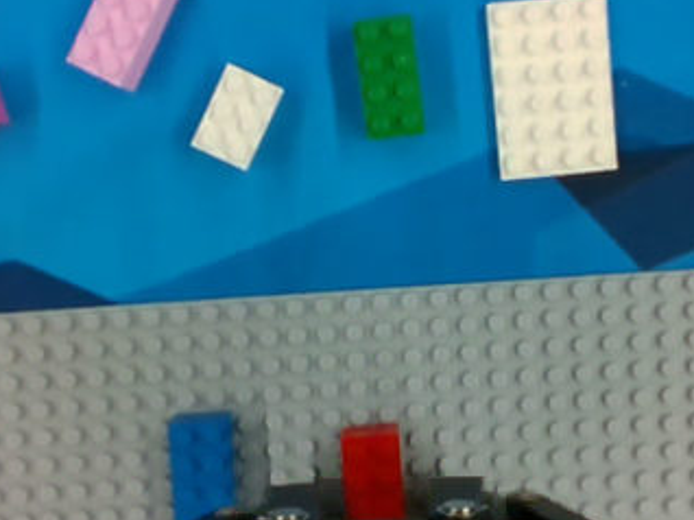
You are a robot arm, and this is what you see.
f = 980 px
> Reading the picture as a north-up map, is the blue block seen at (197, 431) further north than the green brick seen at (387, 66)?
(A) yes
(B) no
B
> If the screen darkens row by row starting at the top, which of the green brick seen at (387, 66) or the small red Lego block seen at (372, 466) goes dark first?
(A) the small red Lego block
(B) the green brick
B
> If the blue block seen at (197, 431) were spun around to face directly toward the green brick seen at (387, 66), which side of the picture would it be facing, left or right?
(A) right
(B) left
A
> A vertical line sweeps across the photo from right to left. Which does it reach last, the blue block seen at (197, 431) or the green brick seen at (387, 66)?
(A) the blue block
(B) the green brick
A
